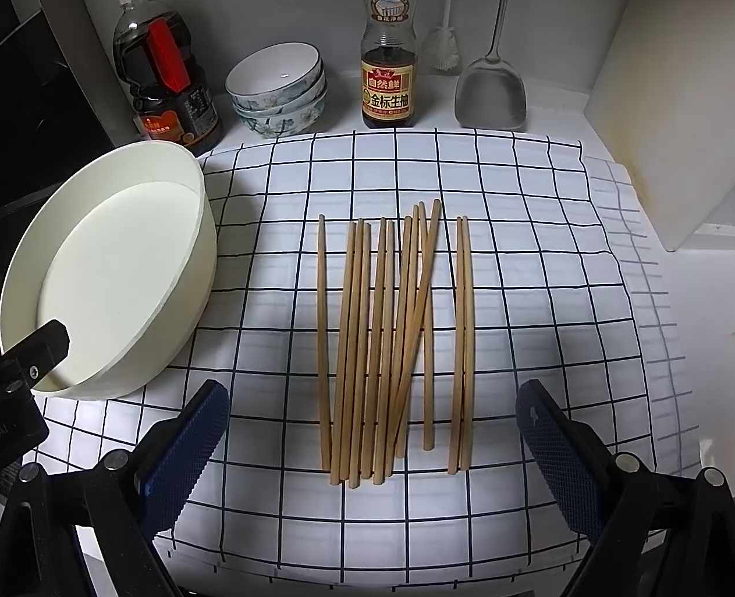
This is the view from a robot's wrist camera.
* **the checked cloth located at <534, 258> distance from viewpoint:** 32.6 cm
* **sensor-to-pale round tray distance:** 25.7 cm
